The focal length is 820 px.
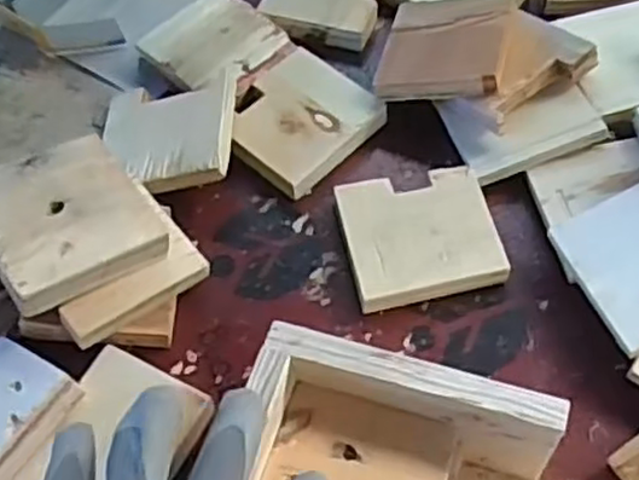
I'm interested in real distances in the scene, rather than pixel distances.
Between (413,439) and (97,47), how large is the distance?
0.385 metres

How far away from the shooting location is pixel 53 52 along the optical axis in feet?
2.023

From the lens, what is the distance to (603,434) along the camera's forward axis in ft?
1.474

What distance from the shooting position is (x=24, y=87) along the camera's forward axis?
0.603 m

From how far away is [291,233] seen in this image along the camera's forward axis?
53.0cm

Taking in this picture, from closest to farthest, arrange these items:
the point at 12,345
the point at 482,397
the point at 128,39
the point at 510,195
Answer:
the point at 482,397 → the point at 12,345 → the point at 510,195 → the point at 128,39

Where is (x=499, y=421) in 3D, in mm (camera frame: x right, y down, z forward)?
(83, 83, 379)

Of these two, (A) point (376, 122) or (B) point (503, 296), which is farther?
(A) point (376, 122)

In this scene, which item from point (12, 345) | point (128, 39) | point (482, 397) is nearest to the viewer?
point (482, 397)

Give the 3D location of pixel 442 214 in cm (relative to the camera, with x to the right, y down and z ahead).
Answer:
(7.7, -1.6, 51.0)

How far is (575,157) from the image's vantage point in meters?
0.529

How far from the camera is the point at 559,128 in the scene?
1.735 ft

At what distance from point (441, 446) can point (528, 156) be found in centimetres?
21.5

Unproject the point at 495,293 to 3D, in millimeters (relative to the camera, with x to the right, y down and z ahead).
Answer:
(107, 32, 497)

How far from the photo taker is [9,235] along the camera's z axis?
45.7cm

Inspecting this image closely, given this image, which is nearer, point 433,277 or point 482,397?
point 482,397

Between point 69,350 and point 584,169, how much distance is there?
1.093ft

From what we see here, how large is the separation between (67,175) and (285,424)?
0.200 metres

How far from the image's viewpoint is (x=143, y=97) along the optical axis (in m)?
0.574

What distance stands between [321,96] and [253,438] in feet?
0.981

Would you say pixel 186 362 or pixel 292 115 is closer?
pixel 186 362

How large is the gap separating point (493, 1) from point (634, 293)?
230 millimetres

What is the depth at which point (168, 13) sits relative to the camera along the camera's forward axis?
616mm
